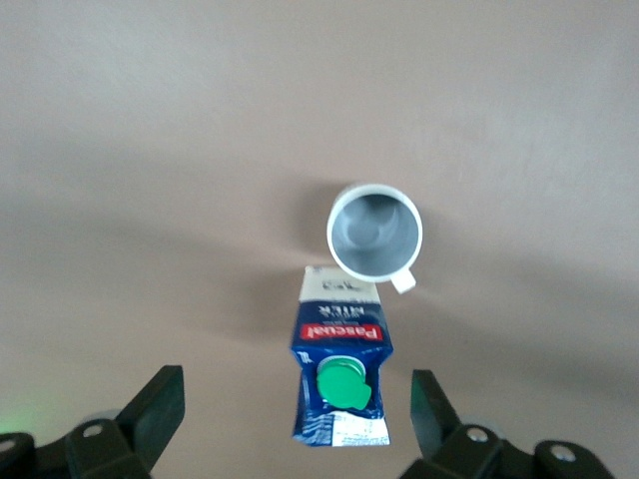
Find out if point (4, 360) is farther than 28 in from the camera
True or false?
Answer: False
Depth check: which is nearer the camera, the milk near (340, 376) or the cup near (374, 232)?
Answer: The milk
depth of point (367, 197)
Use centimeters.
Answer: Around 41.8 cm
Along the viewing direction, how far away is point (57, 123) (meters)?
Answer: Around 0.413 m
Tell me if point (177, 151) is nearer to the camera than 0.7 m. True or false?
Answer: True
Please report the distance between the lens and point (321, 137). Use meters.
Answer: Around 0.409 m
